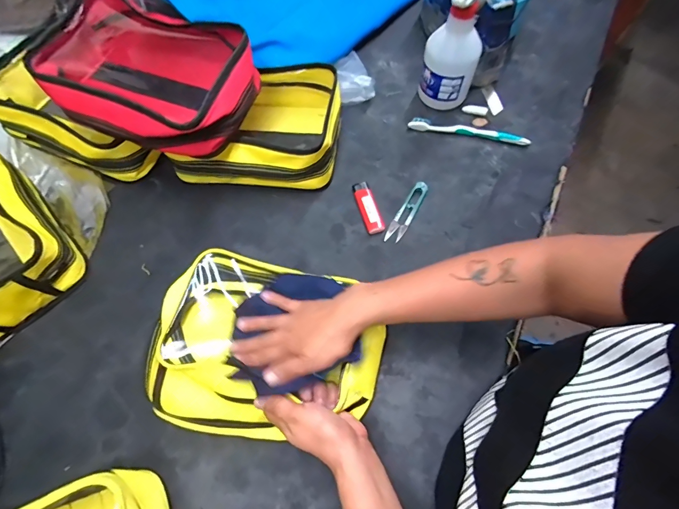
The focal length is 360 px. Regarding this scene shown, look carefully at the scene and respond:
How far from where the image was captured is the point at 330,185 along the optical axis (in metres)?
0.530

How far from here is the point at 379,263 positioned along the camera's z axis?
1.566ft

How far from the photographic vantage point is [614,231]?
1.364 metres

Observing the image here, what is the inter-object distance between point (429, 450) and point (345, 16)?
2.508ft

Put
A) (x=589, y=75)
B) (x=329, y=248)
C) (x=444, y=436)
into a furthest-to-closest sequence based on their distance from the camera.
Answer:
(x=589, y=75) → (x=329, y=248) → (x=444, y=436)

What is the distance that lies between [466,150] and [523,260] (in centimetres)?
27.4

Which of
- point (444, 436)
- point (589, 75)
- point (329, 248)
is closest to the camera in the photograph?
point (444, 436)

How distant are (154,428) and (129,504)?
9.2cm

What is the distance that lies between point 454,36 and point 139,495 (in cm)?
66.4

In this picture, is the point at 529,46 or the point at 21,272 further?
the point at 529,46

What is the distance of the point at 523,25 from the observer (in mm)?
643

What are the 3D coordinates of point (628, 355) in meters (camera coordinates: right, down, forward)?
(0.163, 0.057, 0.201)

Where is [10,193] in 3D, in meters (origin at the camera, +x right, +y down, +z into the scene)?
(-0.425, -0.079, 0.462)

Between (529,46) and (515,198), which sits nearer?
(515,198)

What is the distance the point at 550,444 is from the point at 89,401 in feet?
1.570

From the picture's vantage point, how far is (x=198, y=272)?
46.0cm

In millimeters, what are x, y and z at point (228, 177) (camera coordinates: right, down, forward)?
(-158, -109, 512)

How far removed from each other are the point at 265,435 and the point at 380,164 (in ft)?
1.301

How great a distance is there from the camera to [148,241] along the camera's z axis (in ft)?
1.692

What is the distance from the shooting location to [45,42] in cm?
44.0

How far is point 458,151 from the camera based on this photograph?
1.784 ft

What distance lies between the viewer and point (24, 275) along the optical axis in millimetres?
418

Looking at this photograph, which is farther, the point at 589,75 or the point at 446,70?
the point at 589,75
